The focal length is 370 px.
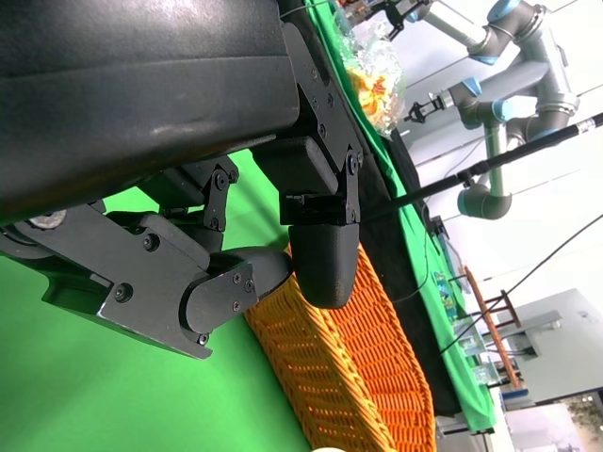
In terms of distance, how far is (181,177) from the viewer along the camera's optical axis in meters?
0.129

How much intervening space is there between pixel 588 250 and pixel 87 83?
97.18 inches

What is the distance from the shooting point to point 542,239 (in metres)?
2.001

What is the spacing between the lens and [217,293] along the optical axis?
0.098 metres

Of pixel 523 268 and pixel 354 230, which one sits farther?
pixel 523 268

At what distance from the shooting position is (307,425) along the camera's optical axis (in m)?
0.335

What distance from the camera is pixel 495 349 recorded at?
47.00 inches

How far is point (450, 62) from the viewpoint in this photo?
176.0 cm

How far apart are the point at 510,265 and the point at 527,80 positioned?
1.031m

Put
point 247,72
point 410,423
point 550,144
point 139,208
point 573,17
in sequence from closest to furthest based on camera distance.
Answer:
point 247,72, point 139,208, point 410,423, point 550,144, point 573,17

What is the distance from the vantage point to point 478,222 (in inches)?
80.73

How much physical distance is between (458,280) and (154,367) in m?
1.397

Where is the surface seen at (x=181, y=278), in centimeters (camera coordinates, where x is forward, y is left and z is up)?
(9.0, 3.1, -1.2)

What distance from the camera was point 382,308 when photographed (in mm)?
458

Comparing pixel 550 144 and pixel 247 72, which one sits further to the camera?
pixel 550 144

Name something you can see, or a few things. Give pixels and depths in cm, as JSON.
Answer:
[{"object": "basket", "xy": [349, 367], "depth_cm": 28.5}]

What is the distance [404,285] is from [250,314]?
0.695 m

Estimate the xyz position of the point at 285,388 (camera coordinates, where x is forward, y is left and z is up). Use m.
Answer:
(0.332, 0.020, -0.145)
